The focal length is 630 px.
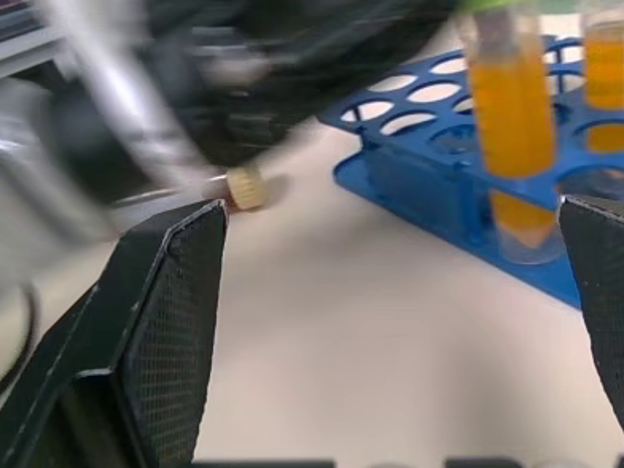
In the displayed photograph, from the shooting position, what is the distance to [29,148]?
18.2cm

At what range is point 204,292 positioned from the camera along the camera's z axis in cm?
9.2

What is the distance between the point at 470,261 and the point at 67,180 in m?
0.171

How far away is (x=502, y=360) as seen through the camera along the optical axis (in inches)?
8.83

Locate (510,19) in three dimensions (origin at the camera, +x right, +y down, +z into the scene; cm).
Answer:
(6.9, -7.4, 21.4)

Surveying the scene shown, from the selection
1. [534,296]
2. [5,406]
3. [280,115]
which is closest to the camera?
[5,406]

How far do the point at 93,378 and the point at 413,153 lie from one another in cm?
22.9

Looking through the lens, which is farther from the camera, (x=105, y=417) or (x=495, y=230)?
(x=495, y=230)

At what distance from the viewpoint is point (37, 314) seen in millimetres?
341

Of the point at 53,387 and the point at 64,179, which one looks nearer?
the point at 53,387

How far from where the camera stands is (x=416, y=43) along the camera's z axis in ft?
0.613

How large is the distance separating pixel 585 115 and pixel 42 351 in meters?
0.260

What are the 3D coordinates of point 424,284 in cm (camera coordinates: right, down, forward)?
(4.9, 2.2, 27.3)

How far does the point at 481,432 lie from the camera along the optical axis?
0.649ft

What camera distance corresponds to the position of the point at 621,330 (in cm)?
8.1

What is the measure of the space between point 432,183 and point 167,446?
0.764 feet

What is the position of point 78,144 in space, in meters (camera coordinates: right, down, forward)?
(-0.067, -0.026, 0.183)

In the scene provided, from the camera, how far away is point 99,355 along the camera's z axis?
0.064m

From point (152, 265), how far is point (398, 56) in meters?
0.130

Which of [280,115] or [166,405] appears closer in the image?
[166,405]

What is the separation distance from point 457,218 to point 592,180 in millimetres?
61

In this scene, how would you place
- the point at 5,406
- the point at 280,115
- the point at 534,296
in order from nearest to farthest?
the point at 5,406 < the point at 280,115 < the point at 534,296

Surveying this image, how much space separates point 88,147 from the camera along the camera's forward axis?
0.602ft
